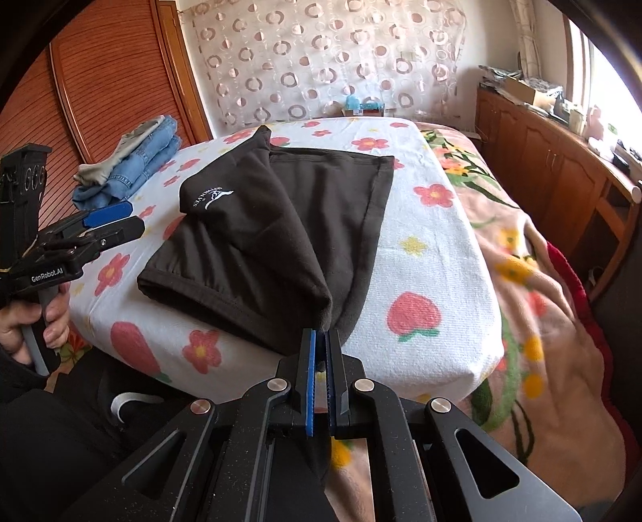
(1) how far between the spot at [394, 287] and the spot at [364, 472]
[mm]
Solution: Somewhere around 267 millimetres.
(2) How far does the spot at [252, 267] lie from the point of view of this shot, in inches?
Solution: That's 6.5 inches.
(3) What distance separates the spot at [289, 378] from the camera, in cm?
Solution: 8.5 centimetres or so.
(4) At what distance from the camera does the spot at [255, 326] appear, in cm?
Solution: Approximately 13.8 centimetres.
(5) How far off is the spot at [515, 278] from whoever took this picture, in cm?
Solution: 39.9 centimetres from the camera.
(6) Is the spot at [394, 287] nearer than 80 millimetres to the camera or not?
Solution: No
